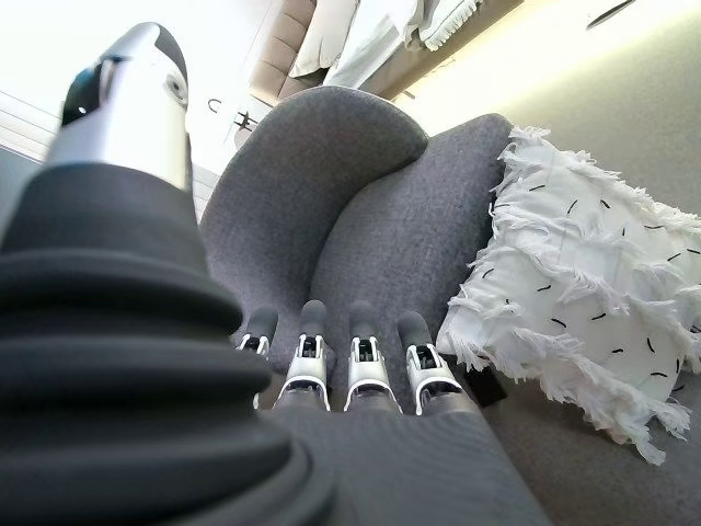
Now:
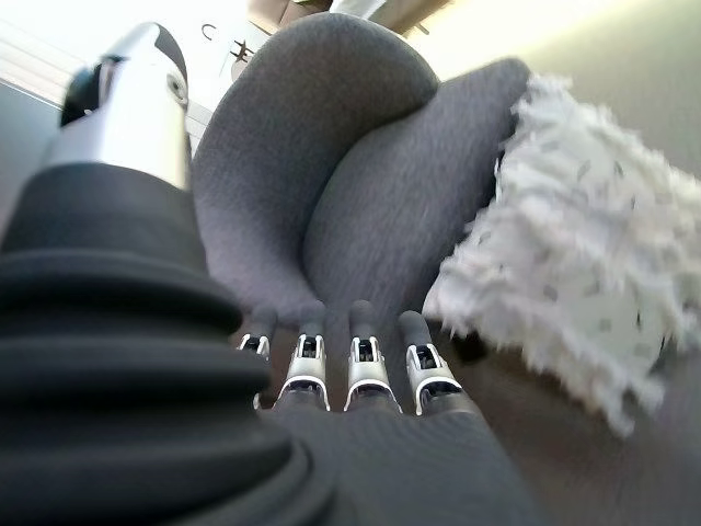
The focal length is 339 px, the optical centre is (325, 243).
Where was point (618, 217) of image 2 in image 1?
[612, 246]
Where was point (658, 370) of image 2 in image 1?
[678, 399]
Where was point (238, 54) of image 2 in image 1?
[241, 123]
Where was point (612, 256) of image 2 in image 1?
[613, 284]
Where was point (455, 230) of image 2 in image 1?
[458, 269]
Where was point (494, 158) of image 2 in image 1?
[487, 201]
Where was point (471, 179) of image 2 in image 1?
[467, 221]
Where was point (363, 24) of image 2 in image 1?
[356, 94]
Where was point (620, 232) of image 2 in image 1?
[615, 261]
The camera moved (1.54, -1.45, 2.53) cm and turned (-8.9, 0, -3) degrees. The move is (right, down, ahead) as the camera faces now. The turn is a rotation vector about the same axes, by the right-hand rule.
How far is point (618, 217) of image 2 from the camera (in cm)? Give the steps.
Match in image 1: (612, 246)
Lens distortion: too large to triangulate
Depth: about 45.0 cm
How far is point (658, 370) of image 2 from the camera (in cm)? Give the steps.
Match in image 1: (678, 399)
Lens distortion: too large to triangulate
Depth: about 50.8 cm
